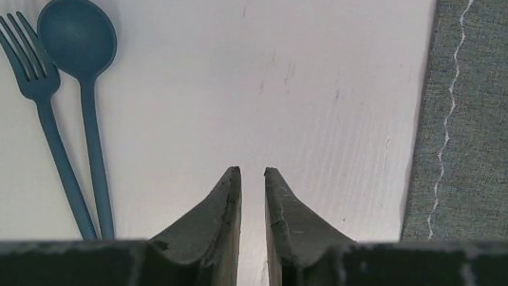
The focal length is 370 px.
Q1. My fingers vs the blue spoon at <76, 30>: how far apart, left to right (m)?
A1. That's 0.096 m left.

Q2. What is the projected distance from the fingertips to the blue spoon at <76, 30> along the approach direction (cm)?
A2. It's 9.0 cm.

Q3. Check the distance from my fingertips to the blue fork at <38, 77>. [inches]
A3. That's about 5.8 in.

